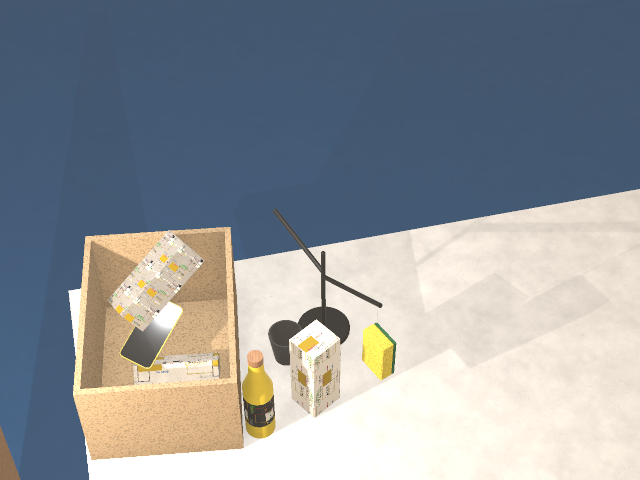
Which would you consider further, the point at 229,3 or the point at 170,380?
the point at 229,3

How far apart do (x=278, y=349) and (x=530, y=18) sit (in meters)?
2.59

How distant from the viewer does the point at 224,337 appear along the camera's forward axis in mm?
2436

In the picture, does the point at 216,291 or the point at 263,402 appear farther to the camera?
the point at 216,291

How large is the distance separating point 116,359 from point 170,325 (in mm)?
174

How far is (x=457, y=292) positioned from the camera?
2523 mm

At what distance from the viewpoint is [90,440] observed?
2.18 metres

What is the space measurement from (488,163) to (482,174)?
0.200 feet

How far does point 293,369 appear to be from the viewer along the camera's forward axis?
7.369 feet

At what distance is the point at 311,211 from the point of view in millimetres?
3770

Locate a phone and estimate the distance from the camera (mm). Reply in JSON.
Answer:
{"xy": [151, 337], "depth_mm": 2293}

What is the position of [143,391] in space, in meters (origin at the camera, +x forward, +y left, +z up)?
(2.083, 0.324, -0.278)

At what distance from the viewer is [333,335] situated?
86.33 inches

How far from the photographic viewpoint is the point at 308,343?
2180 millimetres

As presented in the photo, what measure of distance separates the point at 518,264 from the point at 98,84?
2.18 meters

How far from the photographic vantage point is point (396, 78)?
4.24 m

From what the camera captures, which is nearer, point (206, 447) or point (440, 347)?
point (206, 447)

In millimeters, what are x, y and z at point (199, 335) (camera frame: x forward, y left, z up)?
(2441, 259, -206)
